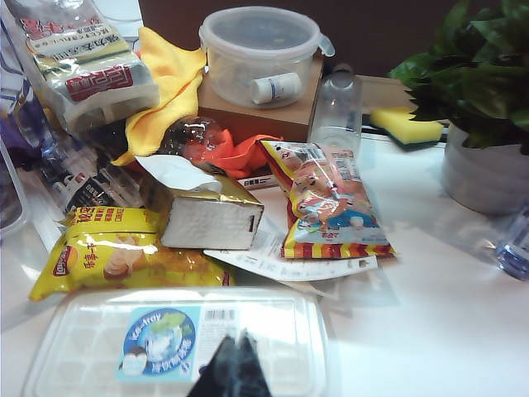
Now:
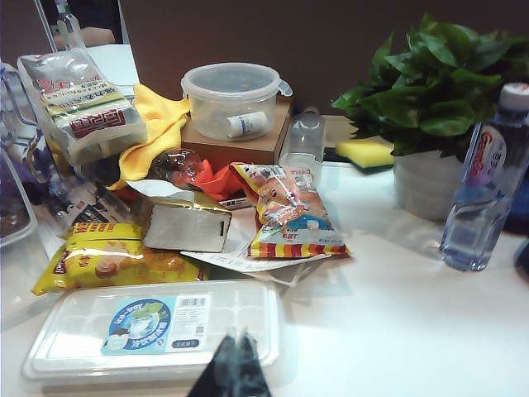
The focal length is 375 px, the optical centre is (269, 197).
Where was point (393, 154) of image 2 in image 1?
[464, 145]
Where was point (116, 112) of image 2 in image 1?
[122, 69]
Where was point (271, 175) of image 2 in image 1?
[309, 159]
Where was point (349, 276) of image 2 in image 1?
[393, 281]
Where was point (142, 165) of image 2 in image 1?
[153, 135]
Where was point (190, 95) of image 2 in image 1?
[210, 48]
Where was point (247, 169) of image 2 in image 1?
[278, 148]
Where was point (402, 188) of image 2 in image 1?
[455, 176]
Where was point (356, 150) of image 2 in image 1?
[397, 122]
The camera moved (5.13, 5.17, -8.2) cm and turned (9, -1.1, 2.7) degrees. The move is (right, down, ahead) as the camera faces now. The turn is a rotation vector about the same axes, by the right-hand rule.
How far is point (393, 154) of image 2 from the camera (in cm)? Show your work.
In image 1: (464, 145)
Lens distortion: small
Without the rotation = (464, 145) rotated by (-9, 1.1, -2.7) degrees = (470, 195)
Parallax in x = 470 - 393 = 77 px
Pixels from centre = 470 - 269 = 201 px
Depth = (focal length · move right - pixels from centre · move ahead) / parallax = (375 · 5.13 - 201 · (-8.2)) / 77 = (1923.75 - (-1648.2)) / 77 = 3571.95 / 77 = 46.4 cm
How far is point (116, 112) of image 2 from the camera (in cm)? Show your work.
In image 1: (122, 69)
Lens distortion: small
Without the rotation = (122, 69) rotated by (-9, 1.1, -2.7) degrees = (131, 139)
Parallax in y = 139 - 112 = 27 px
Pixels from centre = 139 - 197 = -58 px
Depth = (focal length · move down - pixels from centre · move ahead) / parallax = (375 · 5.17 - (-58) · (-8.2)) / 27 = (1938.75 - 475.6) / 27 = 1463.15 / 27 = 54.2 cm
